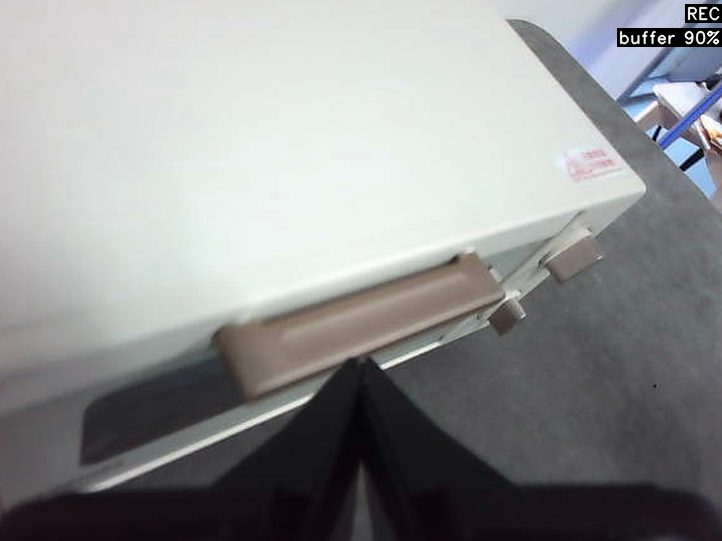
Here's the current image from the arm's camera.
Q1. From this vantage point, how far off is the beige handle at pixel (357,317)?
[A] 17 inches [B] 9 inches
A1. B

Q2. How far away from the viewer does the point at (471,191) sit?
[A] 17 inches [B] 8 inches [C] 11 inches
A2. C

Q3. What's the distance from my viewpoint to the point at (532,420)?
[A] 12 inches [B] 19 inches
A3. B

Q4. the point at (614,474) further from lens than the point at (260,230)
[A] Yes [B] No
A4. A

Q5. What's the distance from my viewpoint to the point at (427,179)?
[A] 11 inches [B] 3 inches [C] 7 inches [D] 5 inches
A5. A

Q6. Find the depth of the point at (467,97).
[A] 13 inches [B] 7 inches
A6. A

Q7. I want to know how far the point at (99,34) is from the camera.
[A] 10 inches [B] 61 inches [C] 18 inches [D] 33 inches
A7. A

